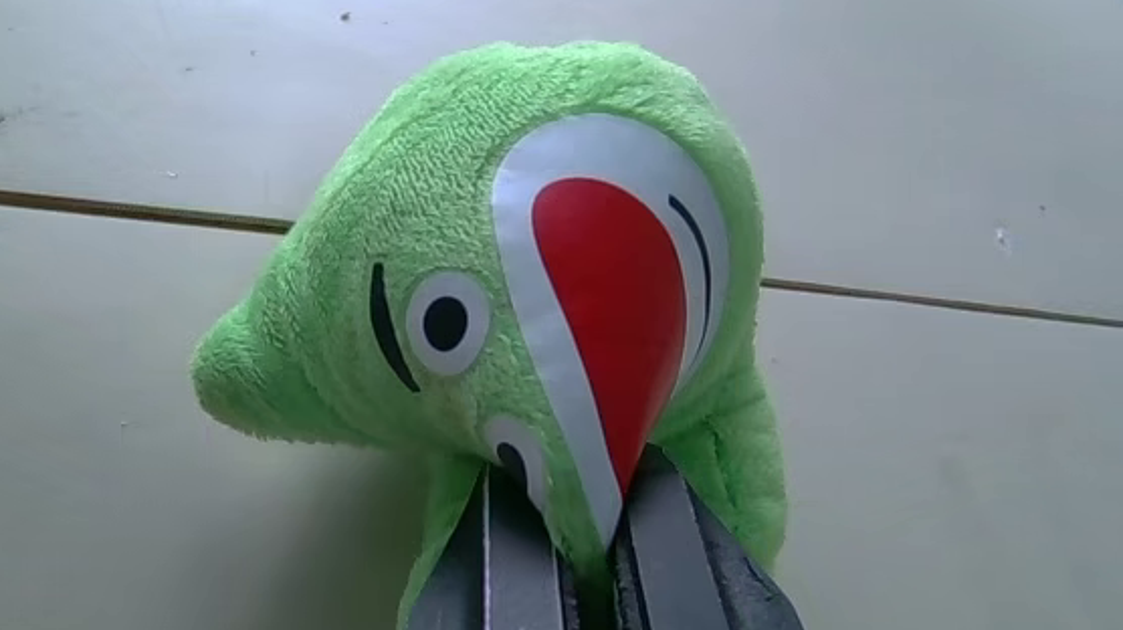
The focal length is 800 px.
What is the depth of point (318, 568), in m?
0.115
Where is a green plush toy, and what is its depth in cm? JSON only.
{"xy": [514, 285], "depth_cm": 7.8}
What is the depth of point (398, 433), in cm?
9.3
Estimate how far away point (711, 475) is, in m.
0.100
